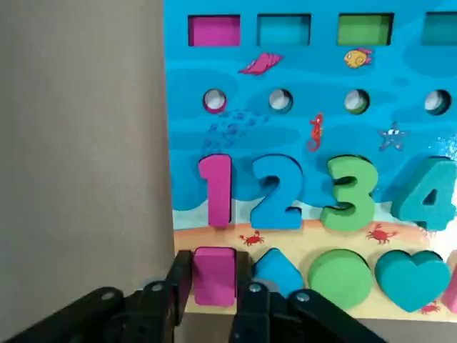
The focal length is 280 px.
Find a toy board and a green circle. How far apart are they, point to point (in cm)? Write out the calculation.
Toy board: at (313, 112), depth ≈ 13.7 cm
Green circle: at (340, 274), depth ≈ 15.1 cm
Gap in the image plane ≈ 8.8 cm
Depth gap = 15.1 − 13.7 = 1.4 cm
Total distance = √(gap in the image plane² + depth gap²) = √(8.8² + 1.4²) = 8.9 cm
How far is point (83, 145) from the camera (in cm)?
15.4
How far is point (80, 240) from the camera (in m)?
0.17
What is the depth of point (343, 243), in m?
0.15
